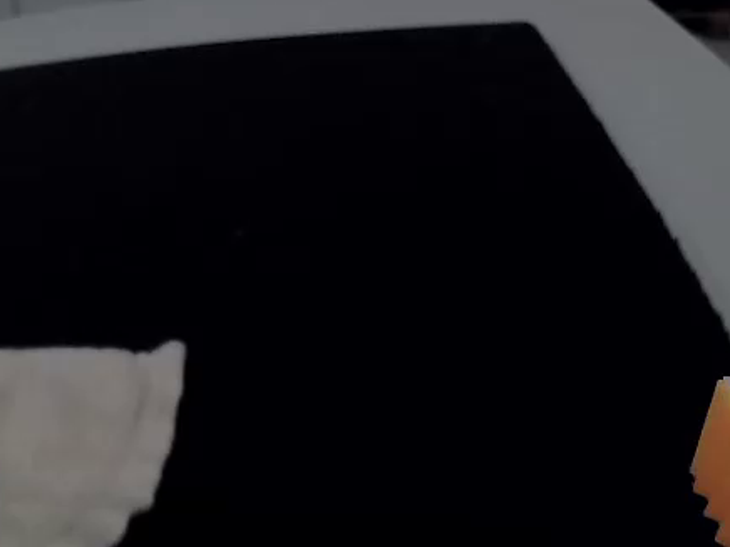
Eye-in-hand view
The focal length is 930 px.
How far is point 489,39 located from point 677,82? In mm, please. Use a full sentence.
The real-world distance between point 489,39 and point 677,82 is approximately 161mm.
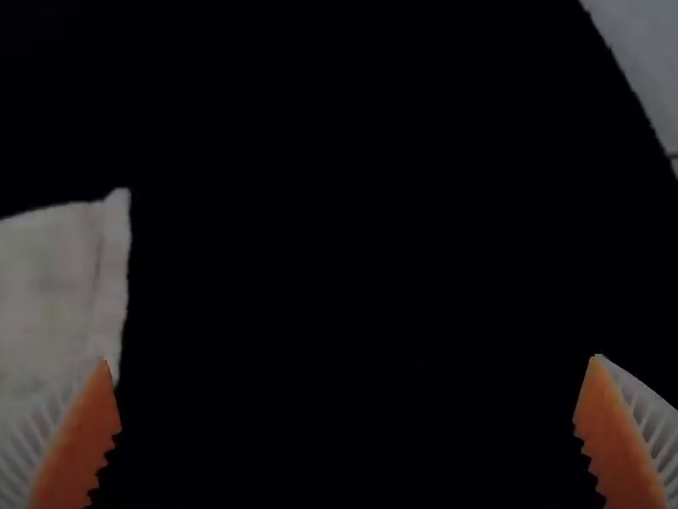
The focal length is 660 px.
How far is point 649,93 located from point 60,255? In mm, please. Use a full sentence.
The real-world distance between point 649,93 and point 60,255 is approximately 330mm.
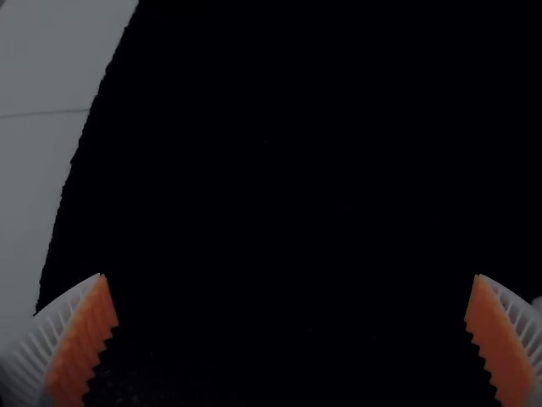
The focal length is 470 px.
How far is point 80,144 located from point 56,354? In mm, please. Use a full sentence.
The real-world distance between point 80,144 and point 56,354 is approximately 202mm.
